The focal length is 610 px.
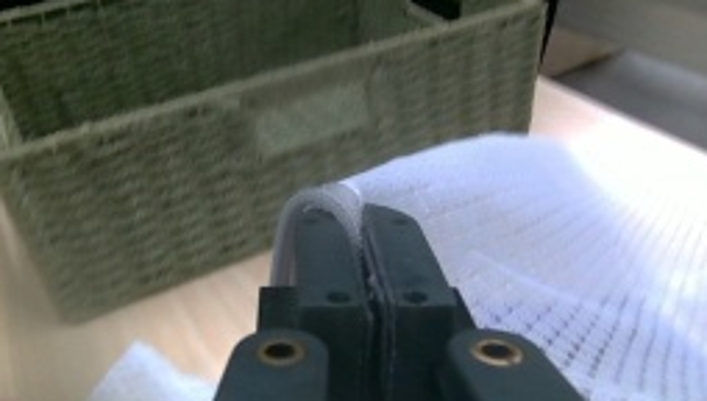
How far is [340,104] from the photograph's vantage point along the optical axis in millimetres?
407

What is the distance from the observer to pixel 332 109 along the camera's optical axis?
1.329ft

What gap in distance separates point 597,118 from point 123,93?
42.5 cm

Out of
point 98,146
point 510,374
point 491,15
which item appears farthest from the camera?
point 491,15

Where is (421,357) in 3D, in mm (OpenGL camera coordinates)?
(9, -20, -78)

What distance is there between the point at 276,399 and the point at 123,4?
0.54 meters

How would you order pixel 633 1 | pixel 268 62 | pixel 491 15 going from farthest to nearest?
1. pixel 633 1
2. pixel 268 62
3. pixel 491 15

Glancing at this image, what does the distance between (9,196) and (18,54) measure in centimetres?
24.9

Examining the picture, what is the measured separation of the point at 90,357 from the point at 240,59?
36.2cm

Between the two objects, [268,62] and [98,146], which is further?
[268,62]

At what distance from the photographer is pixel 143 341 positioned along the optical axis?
34.8 cm

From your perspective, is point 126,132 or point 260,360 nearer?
point 260,360

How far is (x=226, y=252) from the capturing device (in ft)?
1.29

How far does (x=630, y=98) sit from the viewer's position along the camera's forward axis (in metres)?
1.84

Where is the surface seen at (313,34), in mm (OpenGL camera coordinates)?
(-44, 175, -643)

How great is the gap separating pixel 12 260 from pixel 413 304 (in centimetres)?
41.9

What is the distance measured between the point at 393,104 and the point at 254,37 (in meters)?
0.25

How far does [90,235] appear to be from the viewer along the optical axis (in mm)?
341

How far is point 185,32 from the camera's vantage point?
1.854 feet

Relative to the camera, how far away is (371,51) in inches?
15.16

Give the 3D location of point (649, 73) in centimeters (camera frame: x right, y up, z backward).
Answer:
(87.5, 37.5, -189.0)

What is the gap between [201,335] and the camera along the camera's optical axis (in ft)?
1.15

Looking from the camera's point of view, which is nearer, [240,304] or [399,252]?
[399,252]
